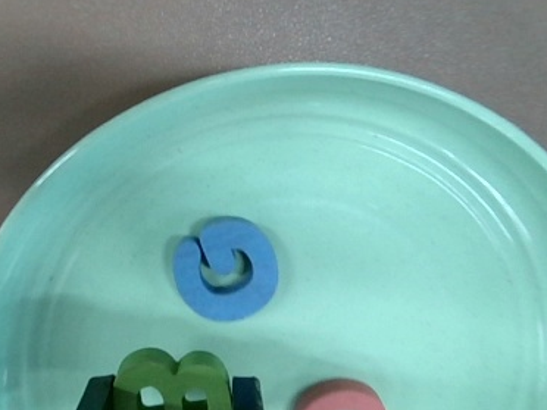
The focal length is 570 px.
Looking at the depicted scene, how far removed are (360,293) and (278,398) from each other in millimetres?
45

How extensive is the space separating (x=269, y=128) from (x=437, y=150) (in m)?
0.049

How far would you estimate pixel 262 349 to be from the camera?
0.603 feet

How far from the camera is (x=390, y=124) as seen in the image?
16.6 cm

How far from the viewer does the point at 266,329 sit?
0.599ft

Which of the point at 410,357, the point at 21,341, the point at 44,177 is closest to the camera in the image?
the point at 44,177

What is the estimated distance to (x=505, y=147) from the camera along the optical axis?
0.533 ft

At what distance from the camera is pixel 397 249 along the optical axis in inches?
7.15

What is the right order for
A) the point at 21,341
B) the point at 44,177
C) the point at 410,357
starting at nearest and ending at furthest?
the point at 44,177 < the point at 21,341 < the point at 410,357

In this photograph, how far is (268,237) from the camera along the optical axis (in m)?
0.176

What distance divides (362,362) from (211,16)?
118mm

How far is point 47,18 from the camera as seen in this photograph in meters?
0.156

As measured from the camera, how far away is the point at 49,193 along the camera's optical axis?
0.151m

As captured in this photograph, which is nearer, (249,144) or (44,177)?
(44,177)

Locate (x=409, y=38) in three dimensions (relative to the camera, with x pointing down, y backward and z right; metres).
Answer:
(-0.049, -0.171, 0.039)

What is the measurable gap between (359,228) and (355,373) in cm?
4.9

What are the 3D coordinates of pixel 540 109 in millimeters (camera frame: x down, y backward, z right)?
(-29, -182, 80)

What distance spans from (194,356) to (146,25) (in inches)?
3.72

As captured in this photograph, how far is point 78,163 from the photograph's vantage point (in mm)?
150

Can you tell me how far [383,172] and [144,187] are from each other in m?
0.071

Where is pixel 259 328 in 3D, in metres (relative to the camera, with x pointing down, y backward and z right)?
(0.039, -0.182, -0.005)

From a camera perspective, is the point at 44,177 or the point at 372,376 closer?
the point at 44,177
